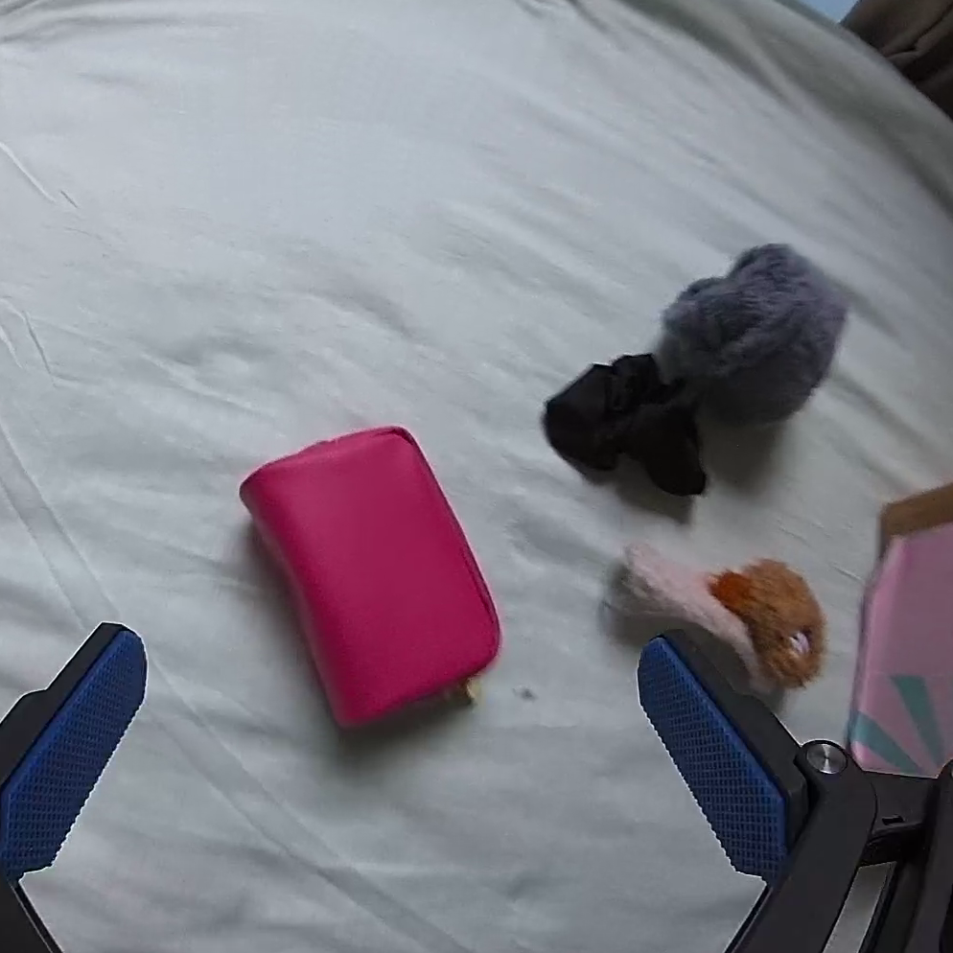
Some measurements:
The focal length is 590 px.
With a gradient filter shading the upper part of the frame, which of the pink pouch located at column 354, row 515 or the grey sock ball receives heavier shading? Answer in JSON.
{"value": "the grey sock ball"}

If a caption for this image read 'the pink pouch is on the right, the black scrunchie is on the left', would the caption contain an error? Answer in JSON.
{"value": "yes"}

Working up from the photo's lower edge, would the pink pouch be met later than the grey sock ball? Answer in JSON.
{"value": "no"}

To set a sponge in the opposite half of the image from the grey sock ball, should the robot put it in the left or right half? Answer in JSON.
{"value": "left"}

